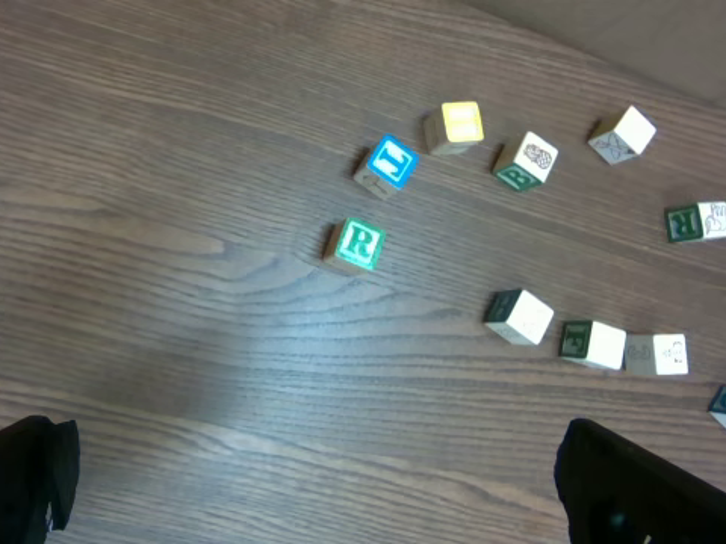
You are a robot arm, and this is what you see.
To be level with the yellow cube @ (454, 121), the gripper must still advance 30.2 cm.
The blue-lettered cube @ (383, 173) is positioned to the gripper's right.
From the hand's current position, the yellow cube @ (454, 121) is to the right.
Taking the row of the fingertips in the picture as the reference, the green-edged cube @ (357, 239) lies above it.
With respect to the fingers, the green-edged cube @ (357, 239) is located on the right.
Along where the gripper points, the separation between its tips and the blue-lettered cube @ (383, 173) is 26.9 cm.
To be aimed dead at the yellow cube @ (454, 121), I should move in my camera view up.
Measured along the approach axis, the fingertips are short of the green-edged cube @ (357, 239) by 24.0 cm.
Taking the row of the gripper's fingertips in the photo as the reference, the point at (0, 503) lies below it.
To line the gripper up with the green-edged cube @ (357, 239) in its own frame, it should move 4.2 cm right and 5.4 cm down.
